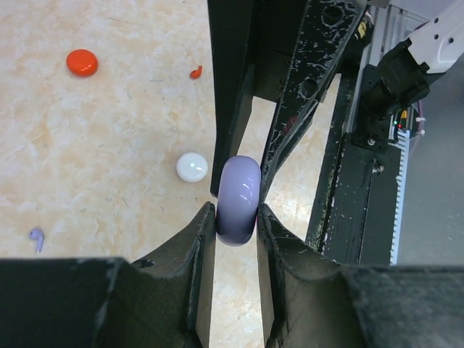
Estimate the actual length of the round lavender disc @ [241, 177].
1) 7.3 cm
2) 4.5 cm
2) 4.5 cm
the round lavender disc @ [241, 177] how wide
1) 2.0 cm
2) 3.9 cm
1) 2.0 cm
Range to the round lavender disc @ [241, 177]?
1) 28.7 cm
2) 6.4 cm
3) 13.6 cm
3) 13.6 cm
